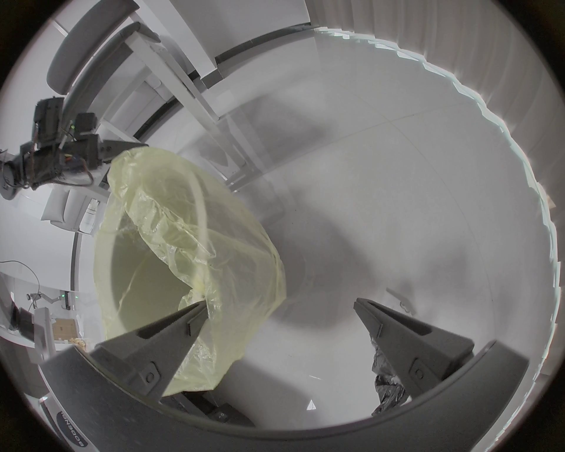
Measure the surface at (243, 89) to the surface at (222, 110), straight line. -> 0.182 meters.
Tell me how much more distant the surface at (243, 89) is than the surface at (313, 311). -> 0.343 meters.
Range to the surface at (222, 110)? -> 0.600 meters.
Find the real distance, not the image one, between the surface at (313, 311) and the surface at (294, 139). -> 0.446 meters.
how far is the surface at (367, 283) from the surface at (319, 169) in real life -> 0.280 meters.
